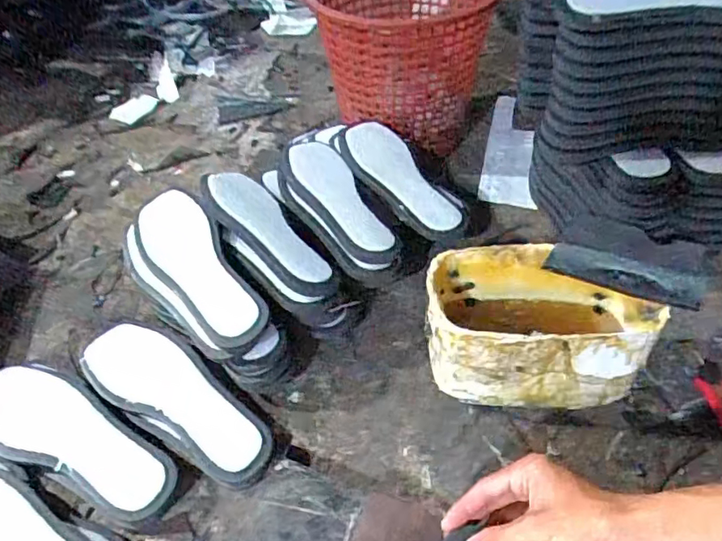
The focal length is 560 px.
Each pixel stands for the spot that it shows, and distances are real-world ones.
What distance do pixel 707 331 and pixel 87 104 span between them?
106.4 centimetres

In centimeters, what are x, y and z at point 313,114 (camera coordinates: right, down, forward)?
(-8.5, -28.0, 99.7)

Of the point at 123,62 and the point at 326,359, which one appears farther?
the point at 123,62

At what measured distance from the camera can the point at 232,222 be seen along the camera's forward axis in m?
0.61

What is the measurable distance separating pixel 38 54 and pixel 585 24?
1009mm

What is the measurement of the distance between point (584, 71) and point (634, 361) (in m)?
0.28

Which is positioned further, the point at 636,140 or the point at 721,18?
the point at 636,140

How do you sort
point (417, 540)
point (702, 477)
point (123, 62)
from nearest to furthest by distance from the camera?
point (417, 540) < point (702, 477) < point (123, 62)

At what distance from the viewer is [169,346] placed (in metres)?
0.60

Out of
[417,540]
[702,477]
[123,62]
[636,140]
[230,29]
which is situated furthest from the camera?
[230,29]

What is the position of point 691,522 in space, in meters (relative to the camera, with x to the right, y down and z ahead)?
(0.220, 0.168, 0.371)

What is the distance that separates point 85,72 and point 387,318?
86.5cm

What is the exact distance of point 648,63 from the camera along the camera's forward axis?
20.70 inches

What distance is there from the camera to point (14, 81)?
1.01 meters

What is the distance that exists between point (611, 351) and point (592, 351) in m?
0.02

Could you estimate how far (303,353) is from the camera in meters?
0.62

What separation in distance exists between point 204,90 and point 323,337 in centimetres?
65.7

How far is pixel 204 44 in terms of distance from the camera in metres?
1.21

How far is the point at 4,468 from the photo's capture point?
0.52 metres

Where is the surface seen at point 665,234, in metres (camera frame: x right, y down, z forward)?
(0.341, -0.040, 0.626)

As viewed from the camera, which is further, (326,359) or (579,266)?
(326,359)

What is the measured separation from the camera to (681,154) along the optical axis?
581 mm

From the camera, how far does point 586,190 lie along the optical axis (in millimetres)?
624
